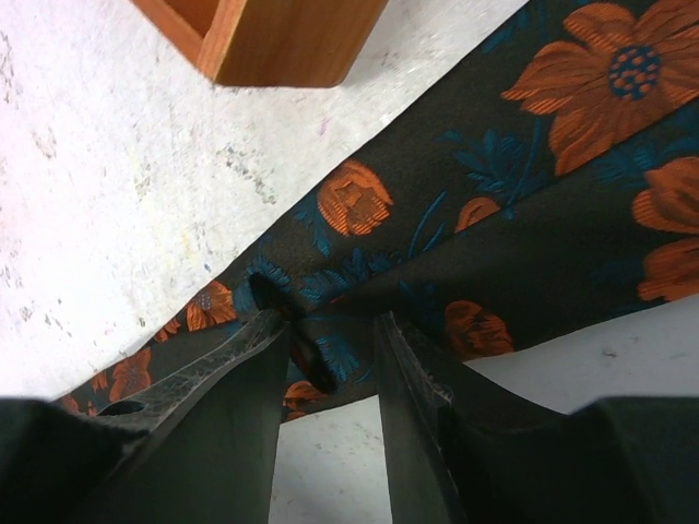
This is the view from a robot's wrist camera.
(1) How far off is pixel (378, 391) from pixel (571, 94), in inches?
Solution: The distance of pixel (571, 94) from pixel (378, 391) is about 3.9 in.
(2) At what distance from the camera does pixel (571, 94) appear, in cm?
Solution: The camera is separated from pixel (571, 94) by 10.5 cm.
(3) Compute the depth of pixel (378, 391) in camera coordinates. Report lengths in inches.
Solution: Relative to the camera, pixel (378, 391) sits at a depth of 6.0 in.
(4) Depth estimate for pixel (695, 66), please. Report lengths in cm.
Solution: Looking through the camera, pixel (695, 66) is about 9.2 cm away.
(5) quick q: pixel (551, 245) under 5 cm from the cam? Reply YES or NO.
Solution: NO
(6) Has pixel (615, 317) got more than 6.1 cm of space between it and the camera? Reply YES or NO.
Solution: YES
